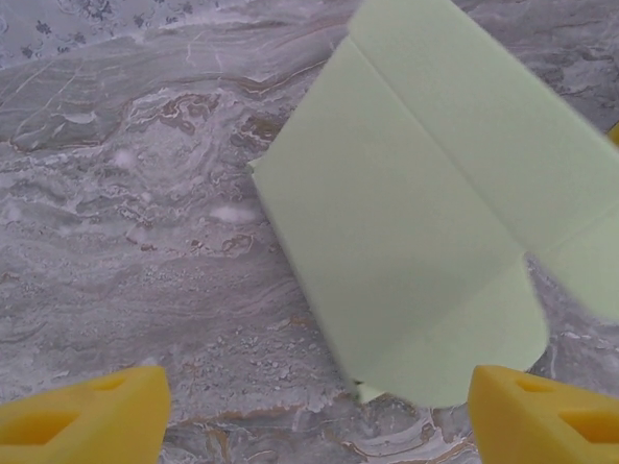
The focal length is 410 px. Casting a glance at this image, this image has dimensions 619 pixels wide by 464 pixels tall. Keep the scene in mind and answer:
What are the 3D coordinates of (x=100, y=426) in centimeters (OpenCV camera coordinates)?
(-3.4, 3.2, 6.7)

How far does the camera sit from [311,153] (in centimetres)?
21.3

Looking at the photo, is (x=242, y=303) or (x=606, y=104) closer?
(x=242, y=303)

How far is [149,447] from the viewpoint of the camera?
0.085 meters

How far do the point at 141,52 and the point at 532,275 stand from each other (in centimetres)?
39.5

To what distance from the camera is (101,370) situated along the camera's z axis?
0.247m

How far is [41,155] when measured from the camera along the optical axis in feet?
1.113

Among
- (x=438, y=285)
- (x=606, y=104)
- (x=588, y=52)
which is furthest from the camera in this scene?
(x=588, y=52)

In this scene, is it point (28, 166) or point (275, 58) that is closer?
point (28, 166)

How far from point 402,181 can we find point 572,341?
6.17 inches

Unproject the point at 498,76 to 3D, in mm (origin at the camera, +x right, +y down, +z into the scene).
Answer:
(68, -56, 146)

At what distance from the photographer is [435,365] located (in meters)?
0.171

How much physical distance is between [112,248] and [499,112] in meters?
0.259

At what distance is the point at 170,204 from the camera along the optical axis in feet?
1.003

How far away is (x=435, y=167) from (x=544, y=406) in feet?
0.364

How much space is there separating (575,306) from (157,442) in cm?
25.4

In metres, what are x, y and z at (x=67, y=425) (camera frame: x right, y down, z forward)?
(-0.040, 0.032, 0.066)

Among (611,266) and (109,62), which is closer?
(611,266)

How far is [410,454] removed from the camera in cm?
21.4

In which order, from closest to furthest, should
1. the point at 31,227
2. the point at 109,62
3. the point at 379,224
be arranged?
the point at 379,224, the point at 31,227, the point at 109,62

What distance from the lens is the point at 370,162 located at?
189 millimetres

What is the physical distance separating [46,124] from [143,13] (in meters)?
0.160

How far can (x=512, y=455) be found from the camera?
7.3 cm
